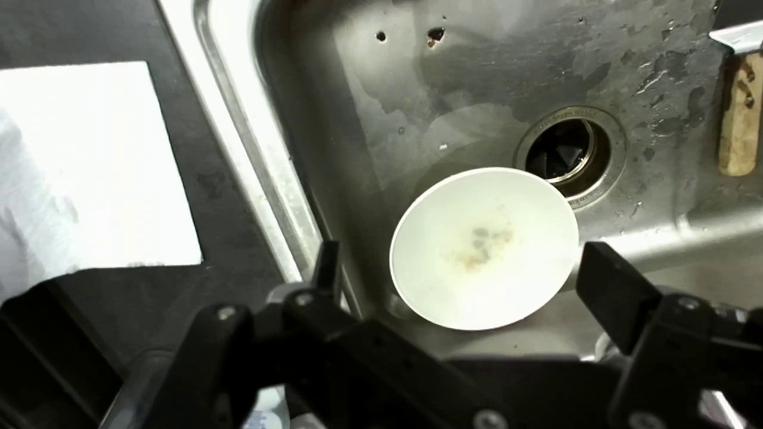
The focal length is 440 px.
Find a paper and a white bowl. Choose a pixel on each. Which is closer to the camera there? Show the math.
Paper: pixel (96, 213), depth ~ 31.3 cm
White bowl: pixel (483, 249), depth ~ 45.5 cm
Compare the depths: 31.3 < 45.5
Answer: paper
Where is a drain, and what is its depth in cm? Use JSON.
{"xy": [570, 151], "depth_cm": 49.1}
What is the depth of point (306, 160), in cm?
32.2
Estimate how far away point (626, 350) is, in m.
0.13
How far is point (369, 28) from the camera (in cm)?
37.9
